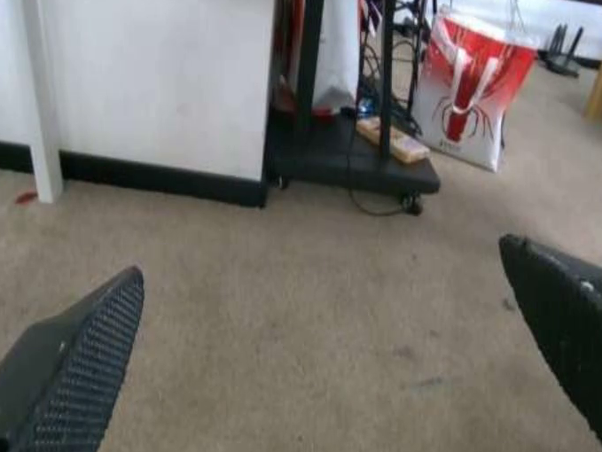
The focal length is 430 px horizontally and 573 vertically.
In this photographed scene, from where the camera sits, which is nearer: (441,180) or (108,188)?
(108,188)

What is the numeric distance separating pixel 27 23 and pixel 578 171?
1.571m

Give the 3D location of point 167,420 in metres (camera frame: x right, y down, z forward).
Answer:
(-0.167, 0.183, 0.529)

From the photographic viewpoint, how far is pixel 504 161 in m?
1.392

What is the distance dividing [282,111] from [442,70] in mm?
489

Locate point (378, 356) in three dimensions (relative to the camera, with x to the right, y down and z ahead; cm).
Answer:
(12.1, 15.4, 67.3)

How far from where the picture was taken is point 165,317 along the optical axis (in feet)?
2.168

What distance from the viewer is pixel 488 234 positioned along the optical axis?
40.17 inches

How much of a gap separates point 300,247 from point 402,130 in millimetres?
481

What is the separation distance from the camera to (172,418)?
20.98 inches

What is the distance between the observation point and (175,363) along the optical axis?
59.8 centimetres

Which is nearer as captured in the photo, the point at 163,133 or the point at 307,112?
the point at 163,133

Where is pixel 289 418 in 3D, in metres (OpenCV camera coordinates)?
(-0.014, 0.190, 0.561)

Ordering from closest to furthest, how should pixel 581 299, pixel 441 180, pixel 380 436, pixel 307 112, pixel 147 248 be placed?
1. pixel 581 299
2. pixel 380 436
3. pixel 147 248
4. pixel 307 112
5. pixel 441 180

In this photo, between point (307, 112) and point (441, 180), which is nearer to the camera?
point (307, 112)

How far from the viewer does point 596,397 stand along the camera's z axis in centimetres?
8.2

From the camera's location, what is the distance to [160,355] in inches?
23.78

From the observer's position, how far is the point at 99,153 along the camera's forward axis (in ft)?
2.911

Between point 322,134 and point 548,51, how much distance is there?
8.014ft

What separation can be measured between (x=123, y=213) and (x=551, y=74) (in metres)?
2.690

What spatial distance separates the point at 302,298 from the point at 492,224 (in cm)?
56.9

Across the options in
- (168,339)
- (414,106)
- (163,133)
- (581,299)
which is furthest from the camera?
(414,106)

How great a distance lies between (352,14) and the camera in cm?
102.7
